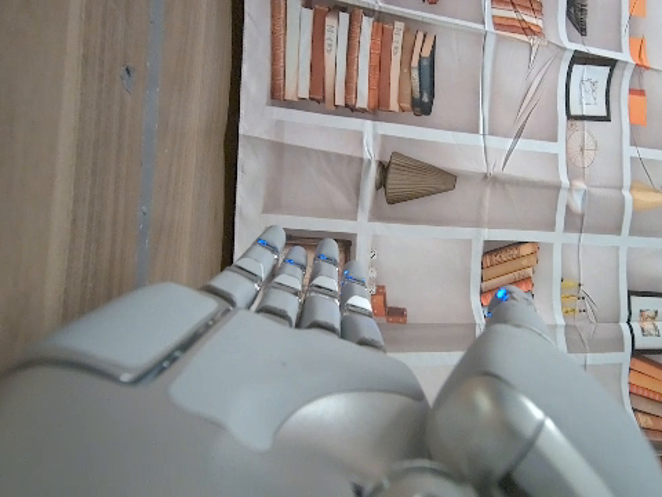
Question: How far back from the lens is the spot at pixel <182, 138>?
A) 0.088 meters
B) 0.166 meters
C) 0.593 meters
D) 0.314 meters
Answer: D

Question: What's the z-distance of the spot at pixel <498, 286> from the camera?
A) 0.497 meters
B) 0.799 meters
Answer: A

Question: How far is the spot at pixel <462, 159> from where the picture was taken?
A) 1.465 meters
B) 0.487 meters
C) 0.703 meters
D) 1.015 meters
Answer: B

Question: how far behind the spot at pixel <21, 334>, depth-wise, is the spot at pixel <73, 287>?
A) 0.030 meters
B) 0.048 meters
C) 0.018 meters
D) 0.011 meters
Answer: A

Question: How far would I have to move to get from the spot at pixel <106, 216> to the spot at pixel <571, 124> in a straight line?
A) 2.309 meters
B) 1.246 meters
C) 0.672 meters
D) 0.362 meters
Answer: C

Question: From this vantage point, how far off is the spot at pixel <571, 124>?
A) 0.185 meters
B) 0.838 meters
C) 0.306 meters
D) 0.507 meters
Answer: D

Question: Tell me how far into the scene the spot at pixel <106, 216> sits, measured from the camera.
A) 0.089 meters
B) 0.209 meters
C) 0.321 meters
D) 0.137 meters
Answer: B

Question: So how far is the spot at pixel <498, 286> from the spot at pixel <21, 334>?
A) 0.137 meters
B) 0.217 meters
C) 0.346 meters
D) 0.550 meters
Answer: D

